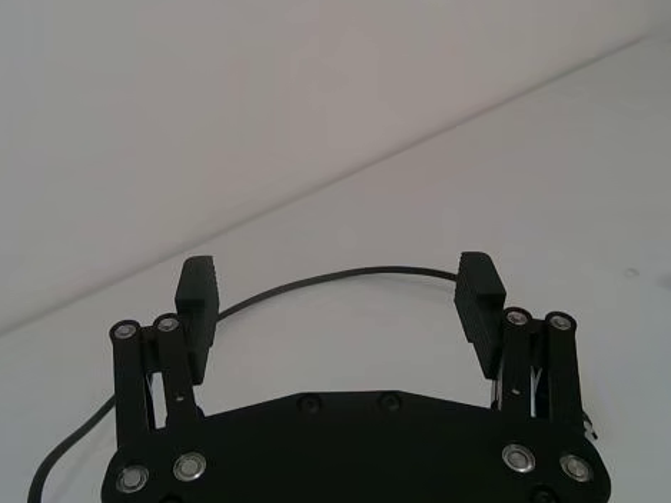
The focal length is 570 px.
Depth reading at the point at column 302, row 492?
A: 2.2 inches B: 1.3 inches C: 3.8 inches D: 6.7 inches

C

Estimate the camera's range to the point at column 75, row 192.
A: 16.0 inches B: 9.9 inches

A

Which one's nearer, the point at column 376, row 46 or the point at column 175, row 82?
A: the point at column 175, row 82 B: the point at column 376, row 46

A

please estimate depth for the point at column 405, row 280
A: 26.3 inches B: 15.1 inches

B

How far back from the lens is the point at column 183, row 130?
A: 17.2 inches B: 5.0 inches C: 9.2 inches D: 32.0 inches

A

